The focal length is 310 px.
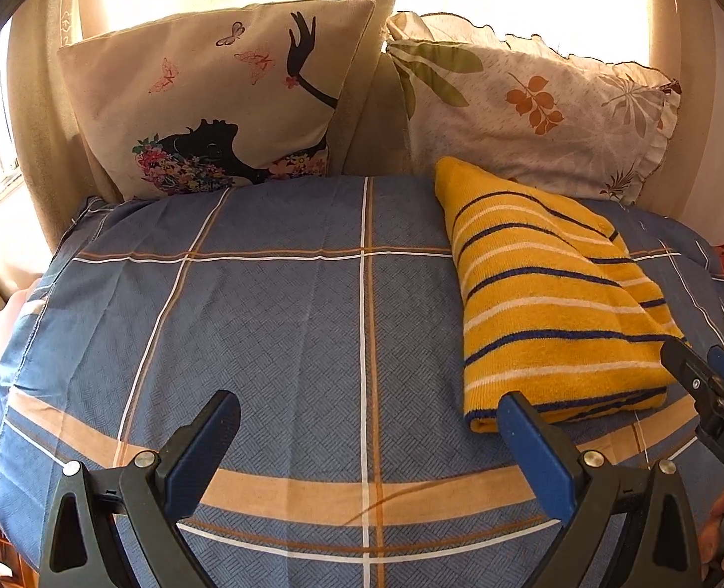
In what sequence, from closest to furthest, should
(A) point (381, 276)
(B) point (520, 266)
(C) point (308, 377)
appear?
1. (B) point (520, 266)
2. (C) point (308, 377)
3. (A) point (381, 276)

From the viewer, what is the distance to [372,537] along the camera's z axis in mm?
122

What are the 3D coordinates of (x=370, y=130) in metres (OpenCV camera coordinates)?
(0.012, -0.234, 0.393)

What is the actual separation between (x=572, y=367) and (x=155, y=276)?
36.1 centimetres

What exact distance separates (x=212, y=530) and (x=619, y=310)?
0.299 metres

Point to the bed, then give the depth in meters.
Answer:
(272,317), 0.228 meters

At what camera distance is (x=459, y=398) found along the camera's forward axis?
0.183 meters

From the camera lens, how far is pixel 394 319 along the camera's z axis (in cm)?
22.5

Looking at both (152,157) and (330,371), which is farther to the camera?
(152,157)

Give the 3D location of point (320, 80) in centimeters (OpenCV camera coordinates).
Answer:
(-4.4, -21.7, 25.4)

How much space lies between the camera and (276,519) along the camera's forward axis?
0.129 meters

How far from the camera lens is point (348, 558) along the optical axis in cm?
11.3

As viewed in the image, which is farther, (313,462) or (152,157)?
(152,157)

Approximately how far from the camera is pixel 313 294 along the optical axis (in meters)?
0.243

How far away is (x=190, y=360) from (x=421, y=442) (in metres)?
0.174

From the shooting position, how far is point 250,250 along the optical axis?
283 mm

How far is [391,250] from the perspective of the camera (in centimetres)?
27.7

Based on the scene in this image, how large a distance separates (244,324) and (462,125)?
331mm
